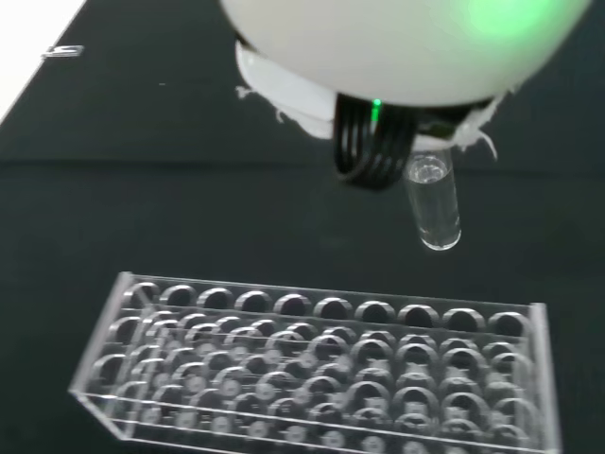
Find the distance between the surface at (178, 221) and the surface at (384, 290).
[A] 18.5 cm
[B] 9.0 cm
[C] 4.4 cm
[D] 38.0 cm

A

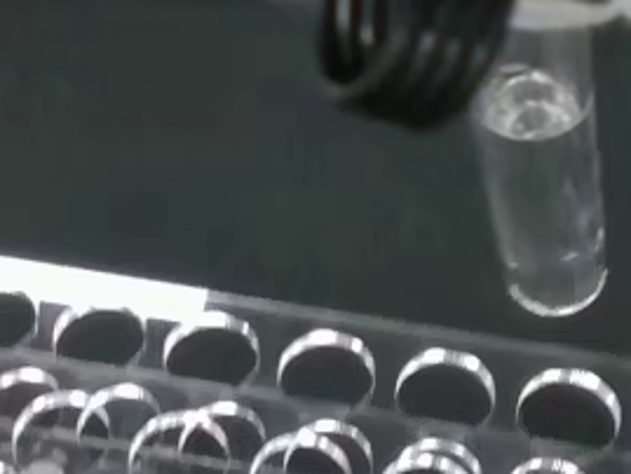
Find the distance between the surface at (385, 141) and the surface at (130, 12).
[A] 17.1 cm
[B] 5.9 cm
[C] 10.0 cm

C

